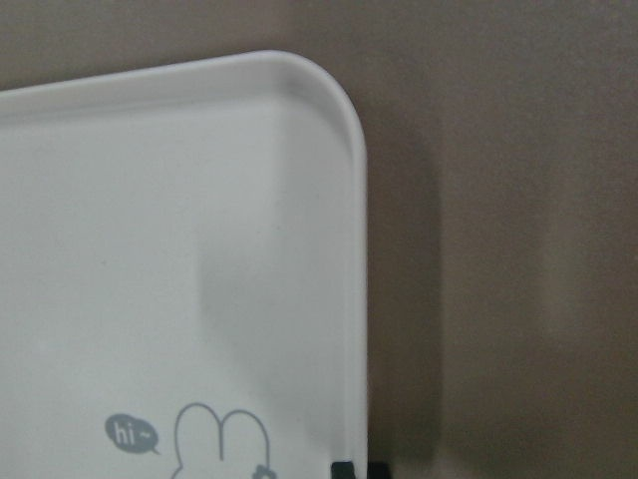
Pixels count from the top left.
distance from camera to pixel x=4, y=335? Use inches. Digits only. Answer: 8.8
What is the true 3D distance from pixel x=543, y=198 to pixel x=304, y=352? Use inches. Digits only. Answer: 3.6
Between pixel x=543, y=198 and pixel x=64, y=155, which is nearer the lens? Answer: pixel x=543, y=198
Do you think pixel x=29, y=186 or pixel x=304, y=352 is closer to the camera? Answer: pixel x=304, y=352
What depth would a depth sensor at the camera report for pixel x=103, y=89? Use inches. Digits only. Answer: 7.2
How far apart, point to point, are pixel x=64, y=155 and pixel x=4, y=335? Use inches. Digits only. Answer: 3.8
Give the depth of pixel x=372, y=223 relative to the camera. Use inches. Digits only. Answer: 5.9
